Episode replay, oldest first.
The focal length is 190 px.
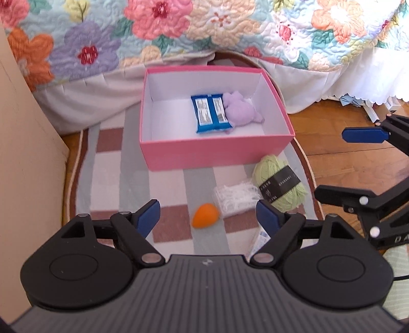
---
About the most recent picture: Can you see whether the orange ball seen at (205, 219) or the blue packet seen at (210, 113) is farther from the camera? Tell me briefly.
Looks like the blue packet.
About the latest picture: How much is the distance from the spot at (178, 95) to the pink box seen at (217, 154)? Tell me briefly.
Around 21.1 cm, point to point.
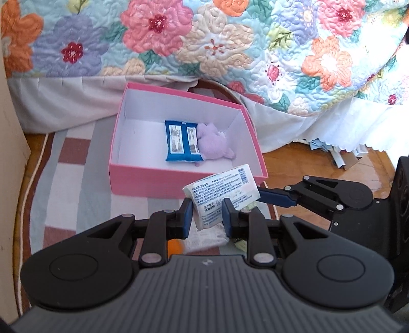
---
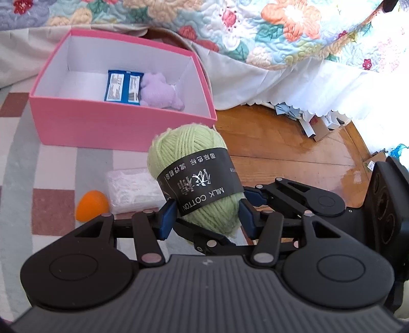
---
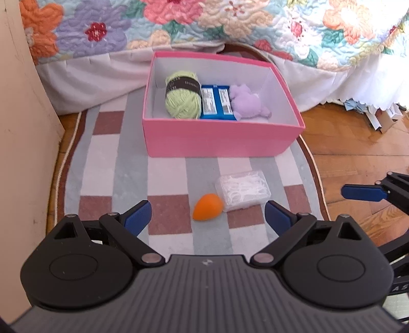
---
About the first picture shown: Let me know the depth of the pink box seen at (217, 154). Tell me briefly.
Roughly 34.6 cm.
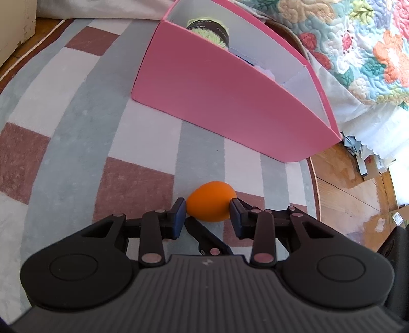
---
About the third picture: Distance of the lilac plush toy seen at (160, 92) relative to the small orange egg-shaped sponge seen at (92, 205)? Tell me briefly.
Just about 25.6 cm.
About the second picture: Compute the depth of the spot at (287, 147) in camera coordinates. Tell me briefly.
The spot at (287, 147) sits about 65.2 cm away.
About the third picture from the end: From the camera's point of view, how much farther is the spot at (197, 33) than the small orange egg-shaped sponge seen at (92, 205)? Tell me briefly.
Approximately 14.3 cm.
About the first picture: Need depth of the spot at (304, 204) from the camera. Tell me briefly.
Roughly 38.0 cm from the viewpoint.
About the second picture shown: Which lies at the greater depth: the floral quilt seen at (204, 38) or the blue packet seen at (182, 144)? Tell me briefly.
The blue packet.
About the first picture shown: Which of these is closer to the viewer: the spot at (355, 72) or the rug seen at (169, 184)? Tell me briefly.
The rug seen at (169, 184) is the nearer one.
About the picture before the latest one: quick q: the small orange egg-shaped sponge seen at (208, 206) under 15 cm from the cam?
no
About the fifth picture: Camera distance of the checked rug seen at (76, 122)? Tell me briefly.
I'd say 15.7 cm.
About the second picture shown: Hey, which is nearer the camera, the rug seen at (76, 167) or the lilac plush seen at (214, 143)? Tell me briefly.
Should be the rug.
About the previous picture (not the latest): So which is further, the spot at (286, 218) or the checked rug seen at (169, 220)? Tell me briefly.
The checked rug seen at (169, 220), it's more distant.
